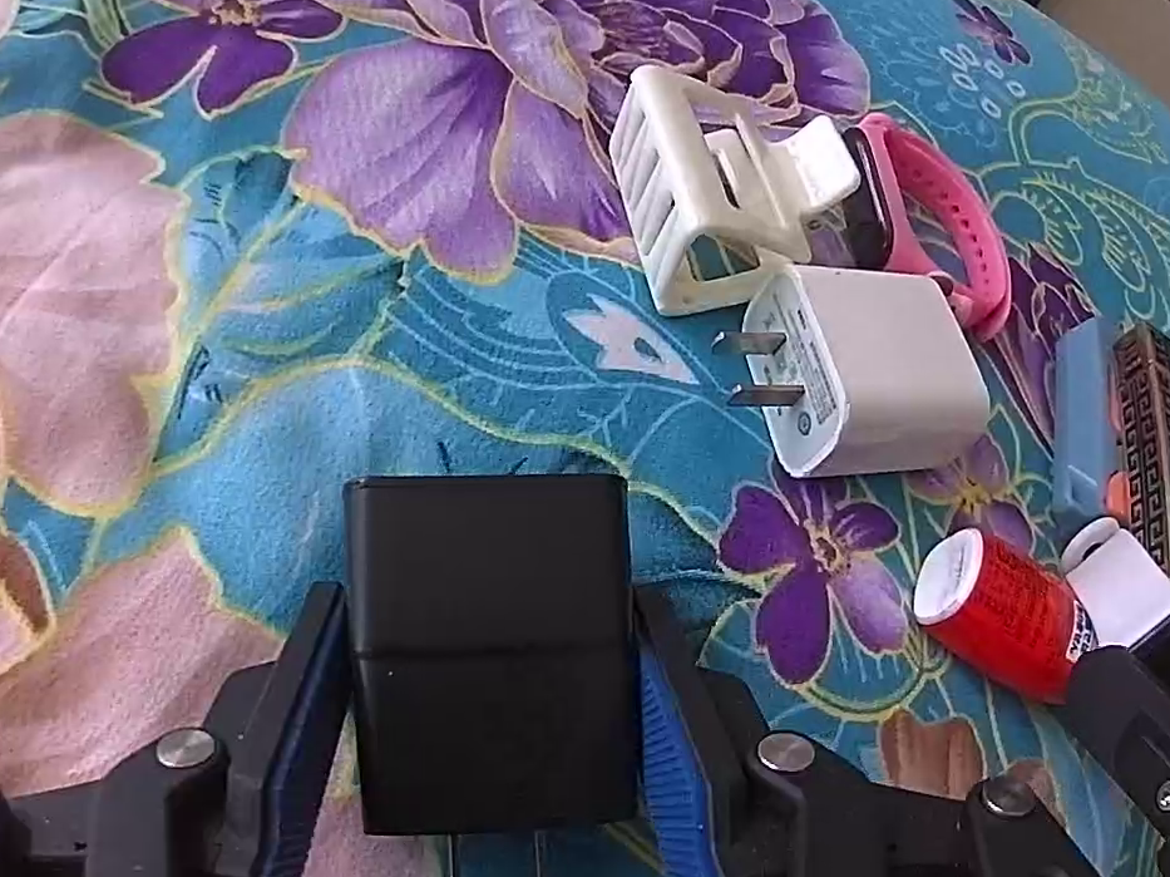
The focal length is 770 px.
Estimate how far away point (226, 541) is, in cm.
12.7
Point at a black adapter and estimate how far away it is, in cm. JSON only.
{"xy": [495, 664], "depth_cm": 9.7}
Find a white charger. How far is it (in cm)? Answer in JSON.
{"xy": [864, 369], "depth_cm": 13.3}
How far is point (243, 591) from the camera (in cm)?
12.3
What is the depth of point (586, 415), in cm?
14.8
